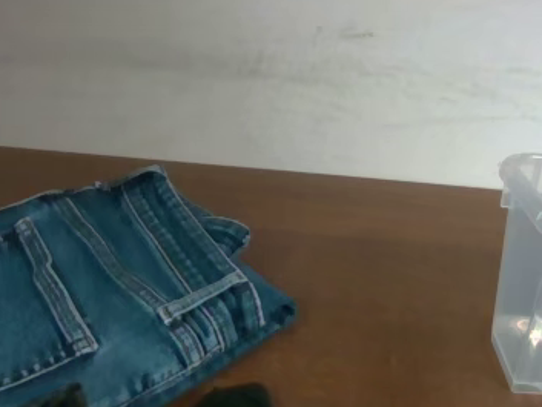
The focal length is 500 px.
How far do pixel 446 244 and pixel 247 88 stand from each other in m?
0.304

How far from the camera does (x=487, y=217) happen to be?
532mm

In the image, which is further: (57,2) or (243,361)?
(57,2)

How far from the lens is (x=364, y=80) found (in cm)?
58.4

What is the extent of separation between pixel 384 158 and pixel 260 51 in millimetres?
197

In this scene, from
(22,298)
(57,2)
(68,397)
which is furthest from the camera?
(57,2)

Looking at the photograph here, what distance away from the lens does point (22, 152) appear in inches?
28.03

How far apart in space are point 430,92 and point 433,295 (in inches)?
10.67

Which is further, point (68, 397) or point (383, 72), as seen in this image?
point (383, 72)

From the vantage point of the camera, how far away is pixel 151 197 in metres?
0.447

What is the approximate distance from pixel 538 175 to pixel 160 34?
1.522ft

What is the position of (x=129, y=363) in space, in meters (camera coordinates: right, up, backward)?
(-0.081, -0.093, -0.299)

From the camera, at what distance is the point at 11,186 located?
0.610 meters

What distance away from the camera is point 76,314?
32.2 cm

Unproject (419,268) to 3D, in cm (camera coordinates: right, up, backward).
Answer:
(13.7, -5.9, -44.3)

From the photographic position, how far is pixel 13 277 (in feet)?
1.160

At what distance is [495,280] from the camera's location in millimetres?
424

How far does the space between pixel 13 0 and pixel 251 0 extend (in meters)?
0.285

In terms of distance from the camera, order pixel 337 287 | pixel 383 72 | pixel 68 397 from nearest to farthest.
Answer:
pixel 68 397 → pixel 337 287 → pixel 383 72

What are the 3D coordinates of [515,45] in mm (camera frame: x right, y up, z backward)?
(271, 176, -530)

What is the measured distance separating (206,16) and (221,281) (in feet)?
1.208

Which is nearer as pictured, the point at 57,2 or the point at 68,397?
the point at 68,397

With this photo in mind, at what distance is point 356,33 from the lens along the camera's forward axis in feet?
1.850
